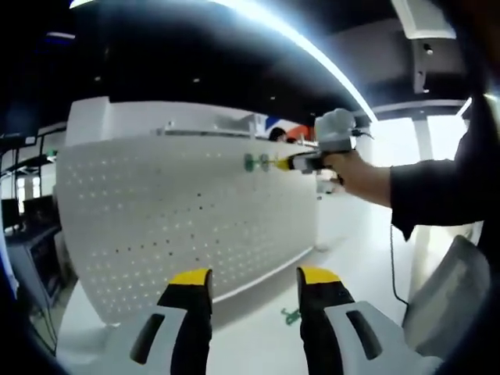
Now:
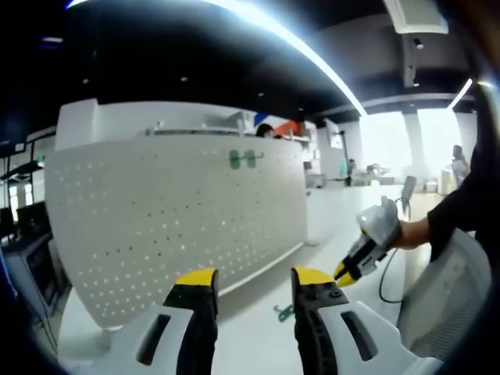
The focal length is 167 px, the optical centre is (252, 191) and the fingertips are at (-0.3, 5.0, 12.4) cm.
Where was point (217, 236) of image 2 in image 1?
[229, 238]
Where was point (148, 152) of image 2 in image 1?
[160, 152]
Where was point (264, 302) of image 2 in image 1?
[272, 305]
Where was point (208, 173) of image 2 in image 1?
[221, 175]
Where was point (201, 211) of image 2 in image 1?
[213, 212]
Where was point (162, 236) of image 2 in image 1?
[174, 236]
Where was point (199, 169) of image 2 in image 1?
[212, 171]
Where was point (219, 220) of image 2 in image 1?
[231, 222]
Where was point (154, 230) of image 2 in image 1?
[166, 230]
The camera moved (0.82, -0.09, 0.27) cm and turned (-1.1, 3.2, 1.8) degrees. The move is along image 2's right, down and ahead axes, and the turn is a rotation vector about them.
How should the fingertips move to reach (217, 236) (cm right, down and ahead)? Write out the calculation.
Match in image 1: (229, 238)
Lens distortion: small
Corrected for the turn = (229, 238) rotated by (1.1, -3.2, -1.8) degrees = (221, 236)
Disparity in x = 221 - 217 = 4 px, too small to triangulate
Estimated depth ≈ 34.5 cm
Right of the camera ≈ -7.6 cm
Down from the camera ≈ 9.8 cm
From the fingertips = (right, down, depth) - fingertips = (-7.6, 9.8, 34.5) - (-0.3, 5.0, 12.4) = (-7.3, 4.8, 22.1) cm
Would the fingertips close on that exact spot? no
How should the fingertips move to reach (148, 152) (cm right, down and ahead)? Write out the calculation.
Match in image 1: (160, 152)
Lens distortion: too large to triangulate
Estimated depth ≈ 24.9 cm
Right of the camera ≈ -18.4 cm
Down from the camera ≈ -6.8 cm
From the fingertips = (right, down, depth) - fingertips = (-18.4, -6.8, 24.9) - (-0.3, 5.0, 12.4) = (-18.1, -11.8, 12.5) cm
Would the fingertips close on that exact spot? no
